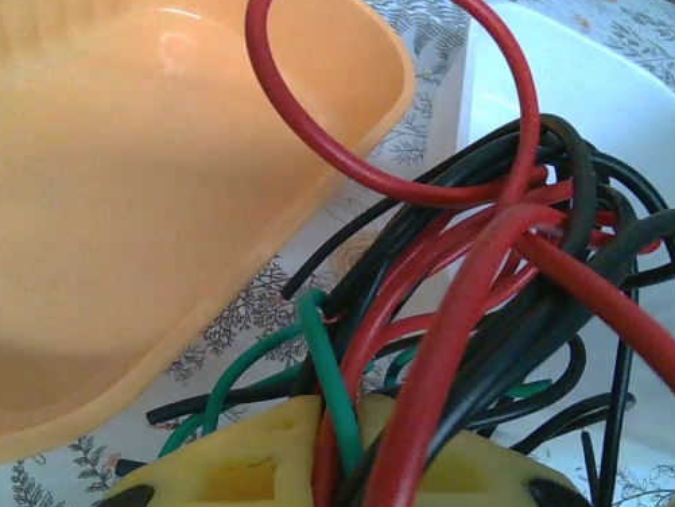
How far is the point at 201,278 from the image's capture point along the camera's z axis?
0.218m

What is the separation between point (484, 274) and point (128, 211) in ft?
0.626

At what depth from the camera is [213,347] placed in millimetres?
210

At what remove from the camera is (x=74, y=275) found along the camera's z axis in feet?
0.654

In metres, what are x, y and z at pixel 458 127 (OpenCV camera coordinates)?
(0.052, -0.054, 0.225)

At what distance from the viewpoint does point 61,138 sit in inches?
8.81

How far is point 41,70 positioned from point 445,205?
222mm

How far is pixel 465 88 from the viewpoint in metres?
0.240

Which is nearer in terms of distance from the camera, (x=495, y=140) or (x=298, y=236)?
(x=495, y=140)

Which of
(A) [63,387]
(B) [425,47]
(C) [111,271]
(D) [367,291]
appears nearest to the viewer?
(D) [367,291]

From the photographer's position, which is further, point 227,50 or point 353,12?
point 227,50

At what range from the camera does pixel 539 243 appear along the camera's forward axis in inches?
2.73

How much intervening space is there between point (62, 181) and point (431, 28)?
28.0 centimetres

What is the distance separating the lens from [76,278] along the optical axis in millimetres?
199

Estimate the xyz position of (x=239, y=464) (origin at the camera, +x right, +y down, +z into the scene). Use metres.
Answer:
(-0.013, 0.029, 0.073)

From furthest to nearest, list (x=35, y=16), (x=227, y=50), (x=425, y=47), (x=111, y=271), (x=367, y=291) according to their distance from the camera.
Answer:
(x=425, y=47), (x=227, y=50), (x=35, y=16), (x=111, y=271), (x=367, y=291)

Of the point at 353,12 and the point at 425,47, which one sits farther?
the point at 425,47

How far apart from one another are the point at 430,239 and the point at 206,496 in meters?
0.060

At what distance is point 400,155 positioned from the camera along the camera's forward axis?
301 mm

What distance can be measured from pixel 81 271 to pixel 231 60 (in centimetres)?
14.5

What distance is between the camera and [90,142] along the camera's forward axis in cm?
22.8

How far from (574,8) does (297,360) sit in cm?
44.9

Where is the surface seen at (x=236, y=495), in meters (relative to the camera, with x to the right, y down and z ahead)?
(-0.014, 0.033, 0.073)
